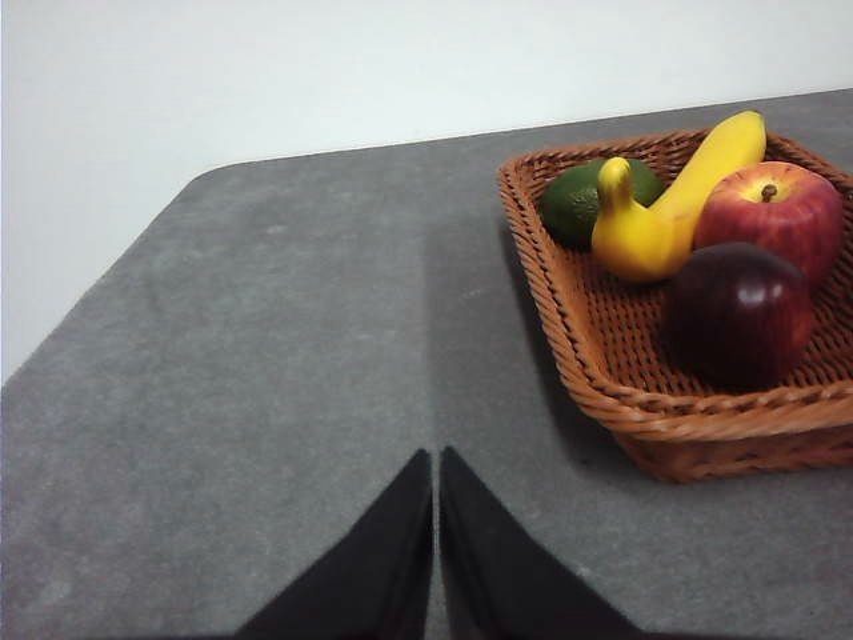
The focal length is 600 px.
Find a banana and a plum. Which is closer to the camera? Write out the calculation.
Banana: pixel (673, 200), depth ≈ 36.1 cm
Plum: pixel (743, 316), depth ≈ 25.6 cm
Depths: 25.6 < 36.1
Answer: plum
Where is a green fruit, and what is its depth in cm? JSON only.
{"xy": [580, 200], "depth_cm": 39.0}
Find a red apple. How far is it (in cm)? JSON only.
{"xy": [773, 215], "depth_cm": 29.8}
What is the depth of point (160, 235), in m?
0.556
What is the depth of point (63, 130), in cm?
68.3
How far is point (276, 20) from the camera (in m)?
0.636
